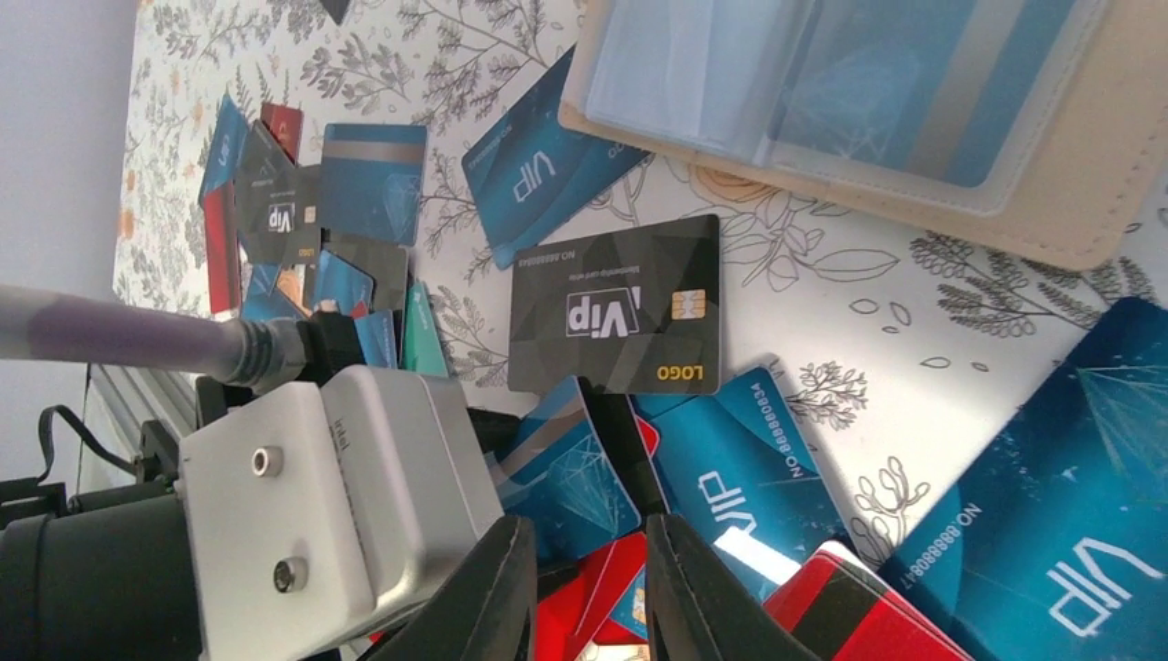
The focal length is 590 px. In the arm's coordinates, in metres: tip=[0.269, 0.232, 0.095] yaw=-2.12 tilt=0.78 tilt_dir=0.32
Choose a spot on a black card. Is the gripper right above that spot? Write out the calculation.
Black card: at (614, 292)
Spot straight below the gripper: (786, 466)
Gap right in the picture ≈ -0.057 m
Gap up in the picture ≈ 0.051 m
Picture right, in the arm's axes = (cos(yaw), sin(yaw)) = (cos(-2.12), sin(-2.12)) = (-0.522, -0.853)
Picture up, in the arm's axes = (-sin(yaw), cos(yaw)) = (0.853, -0.522)
Move = gap right × picture right + gap up × picture up = -0.057 × (-0.522, -0.853) + 0.051 × (0.853, -0.522) = (0.073, 0.022) m
Goal = tip + move = (0.269, 0.232) + (0.073, 0.022) = (0.342, 0.254) m
Length of the move = √(0.073² + 0.022²) = 0.076 m
Lined up (within 0.02 m)? 0.076 ≥ 0.02, so no
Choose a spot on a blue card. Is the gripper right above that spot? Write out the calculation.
Blue card: at (537, 165)
Spot straight below the gripper: (786, 466)
Gap right in the picture ≈ -0.092 m
Gap up in the picture ≈ 0.101 m
Picture right, in the arm's axes = (cos(yaw), sin(yaw)) = (cos(-2.12), sin(-2.12)) = (-0.522, -0.853)
Picture up, in the arm's axes = (-sin(yaw), cos(yaw)) = (0.853, -0.522)
Move = gap right × picture right + gap up × picture up = -0.092 × (-0.522, -0.853) + 0.101 × (0.853, -0.522) = (0.134, 0.026) m
Goal = tip + move = (0.269, 0.232) + (0.134, 0.026) = (0.403, 0.258) m
Length of the move = √(0.134² + 0.026²) = 0.136 m
Lined up (within 0.02 m)? 0.136 ≥ 0.02, so no
